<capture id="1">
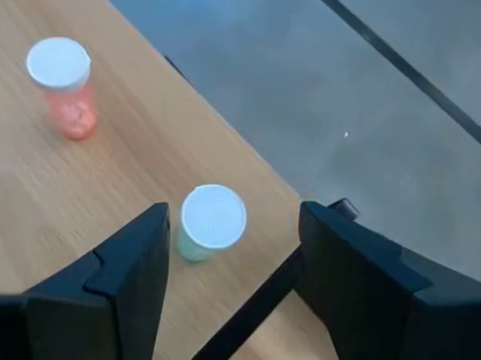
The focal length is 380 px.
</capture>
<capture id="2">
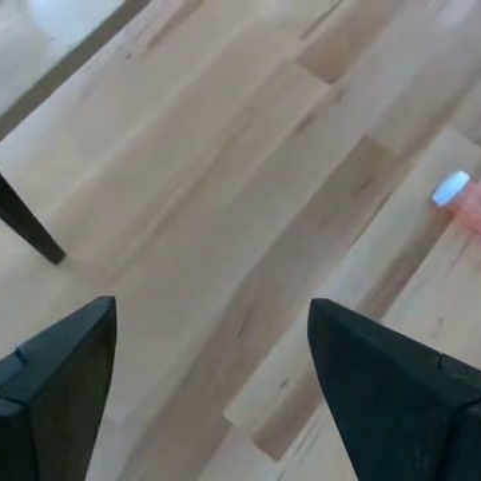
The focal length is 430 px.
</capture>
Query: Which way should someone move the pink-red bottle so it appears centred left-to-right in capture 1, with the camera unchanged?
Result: Right.
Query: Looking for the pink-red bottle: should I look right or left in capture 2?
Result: Right.
